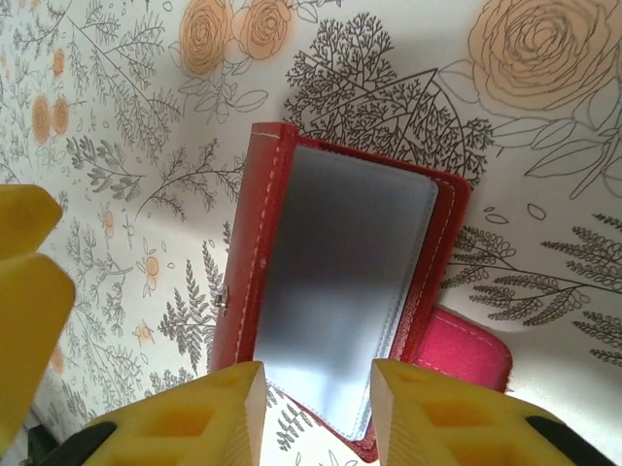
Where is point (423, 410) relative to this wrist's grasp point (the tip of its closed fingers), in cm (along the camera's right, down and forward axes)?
(1.9, -0.4, -2.5)

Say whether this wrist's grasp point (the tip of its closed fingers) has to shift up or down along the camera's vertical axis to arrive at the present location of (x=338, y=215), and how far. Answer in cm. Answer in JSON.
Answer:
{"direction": "up", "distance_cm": 4.1}

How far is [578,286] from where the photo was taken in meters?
0.098

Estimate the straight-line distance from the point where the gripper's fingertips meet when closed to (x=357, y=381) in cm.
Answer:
4.1

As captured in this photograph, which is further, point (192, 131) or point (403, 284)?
point (192, 131)

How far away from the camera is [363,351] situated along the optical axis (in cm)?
12.6

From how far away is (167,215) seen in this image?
20.9 centimetres

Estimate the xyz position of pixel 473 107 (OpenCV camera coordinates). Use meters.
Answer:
(0.047, -0.037, 0.111)

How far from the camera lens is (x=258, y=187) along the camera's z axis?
0.092m

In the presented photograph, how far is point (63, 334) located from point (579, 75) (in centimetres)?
37.4

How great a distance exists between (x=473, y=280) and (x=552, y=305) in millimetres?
21

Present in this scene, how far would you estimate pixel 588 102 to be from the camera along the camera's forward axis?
0.095m

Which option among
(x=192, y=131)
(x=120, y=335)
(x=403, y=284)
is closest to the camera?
(x=403, y=284)

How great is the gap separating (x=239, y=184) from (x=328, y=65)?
2.56 inches

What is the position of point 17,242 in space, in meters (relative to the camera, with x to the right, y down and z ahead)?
(-0.114, 0.004, 0.144)

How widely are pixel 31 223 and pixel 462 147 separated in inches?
6.24

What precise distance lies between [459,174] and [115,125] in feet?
0.706

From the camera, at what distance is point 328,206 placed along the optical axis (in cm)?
12.1

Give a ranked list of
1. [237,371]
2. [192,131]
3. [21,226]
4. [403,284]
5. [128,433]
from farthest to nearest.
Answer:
[192,131], [21,226], [403,284], [237,371], [128,433]

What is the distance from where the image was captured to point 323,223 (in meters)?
0.123

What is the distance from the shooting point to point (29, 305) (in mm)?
85

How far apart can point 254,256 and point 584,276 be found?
8.5cm

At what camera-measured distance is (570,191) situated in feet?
0.322

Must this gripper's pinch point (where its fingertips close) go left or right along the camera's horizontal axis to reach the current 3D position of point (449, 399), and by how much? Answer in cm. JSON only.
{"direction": "right", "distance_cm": 2.4}

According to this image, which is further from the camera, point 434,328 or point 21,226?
point 21,226

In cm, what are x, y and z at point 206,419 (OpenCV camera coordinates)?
(-2.0, 3.5, 7.0)
